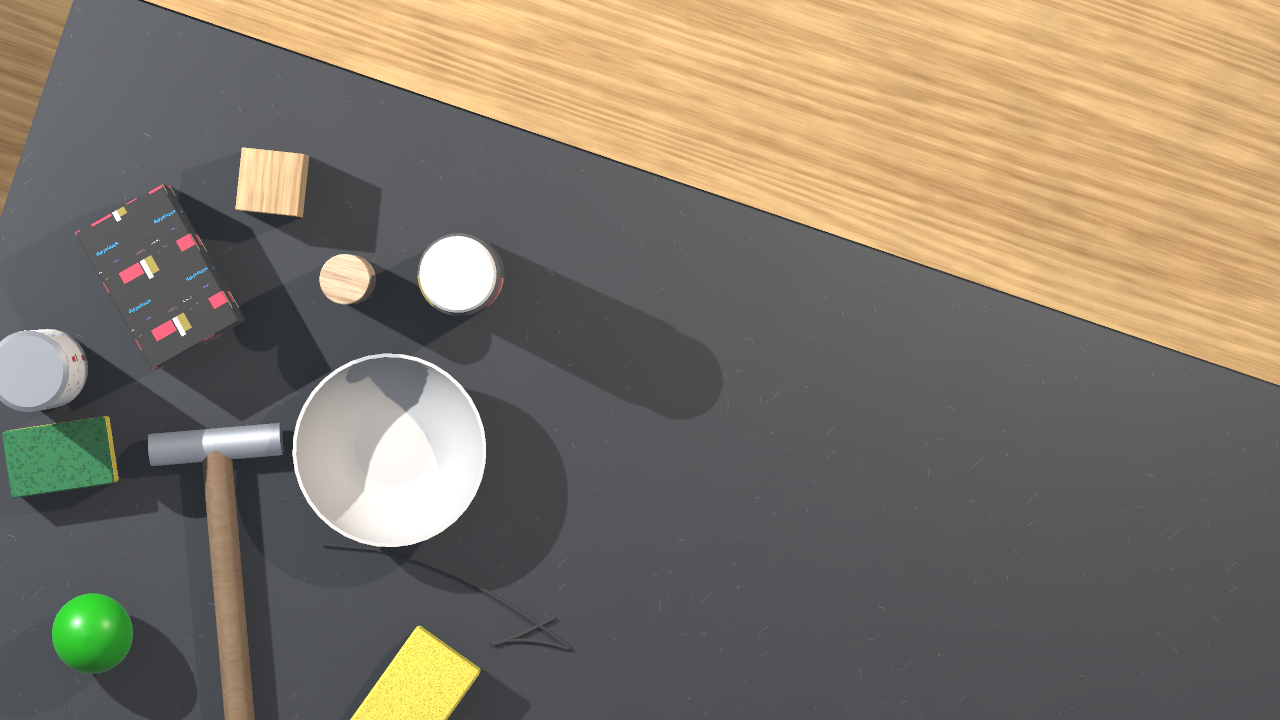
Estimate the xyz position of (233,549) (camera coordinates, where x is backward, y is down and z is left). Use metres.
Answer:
(-3.448, 0.158, 0.339)

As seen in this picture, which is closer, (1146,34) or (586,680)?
(586,680)

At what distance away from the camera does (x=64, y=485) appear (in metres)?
3.436

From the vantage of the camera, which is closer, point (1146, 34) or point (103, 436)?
point (103, 436)

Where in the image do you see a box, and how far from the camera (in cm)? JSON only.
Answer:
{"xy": [160, 276], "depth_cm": 340.3}

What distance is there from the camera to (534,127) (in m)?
4.181

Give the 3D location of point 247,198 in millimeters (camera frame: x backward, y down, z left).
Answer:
(-3414, -133, 324)

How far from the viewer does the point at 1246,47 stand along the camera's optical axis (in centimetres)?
417.8

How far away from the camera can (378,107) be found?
11.364 feet

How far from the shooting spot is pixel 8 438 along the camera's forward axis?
11.271 ft

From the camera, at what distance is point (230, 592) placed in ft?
11.304

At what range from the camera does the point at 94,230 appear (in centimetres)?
340.3

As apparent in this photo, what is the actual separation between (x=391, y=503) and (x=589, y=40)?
858 millimetres

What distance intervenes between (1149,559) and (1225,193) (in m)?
0.804

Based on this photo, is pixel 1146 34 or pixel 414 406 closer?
pixel 414 406

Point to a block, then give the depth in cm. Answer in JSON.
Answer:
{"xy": [272, 182], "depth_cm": 341.3}

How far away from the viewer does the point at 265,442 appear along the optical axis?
3.442 m

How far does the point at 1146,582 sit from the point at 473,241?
2.099 ft

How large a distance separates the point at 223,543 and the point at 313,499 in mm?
87
